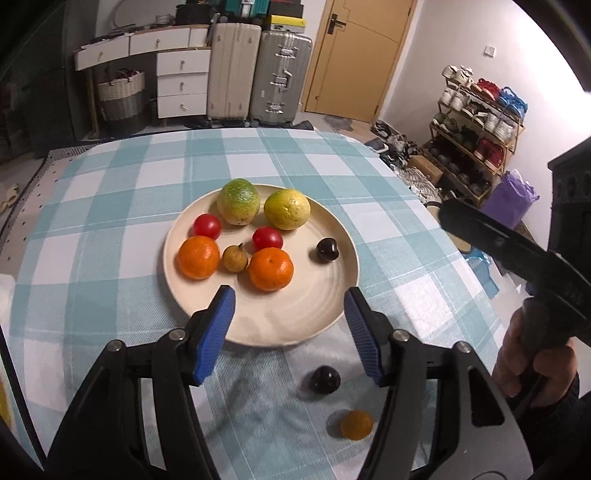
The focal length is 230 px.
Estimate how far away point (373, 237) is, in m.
0.304
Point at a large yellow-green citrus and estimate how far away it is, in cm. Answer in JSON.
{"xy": [287, 209], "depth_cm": 24.0}
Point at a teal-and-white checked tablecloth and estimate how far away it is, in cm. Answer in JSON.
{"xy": [111, 207], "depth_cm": 24.3}
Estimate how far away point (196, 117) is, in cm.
136.0
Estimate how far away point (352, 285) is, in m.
0.214
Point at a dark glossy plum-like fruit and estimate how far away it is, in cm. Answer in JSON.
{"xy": [324, 250], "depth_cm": 24.2}
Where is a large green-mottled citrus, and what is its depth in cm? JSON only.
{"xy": [238, 201], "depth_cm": 23.2}
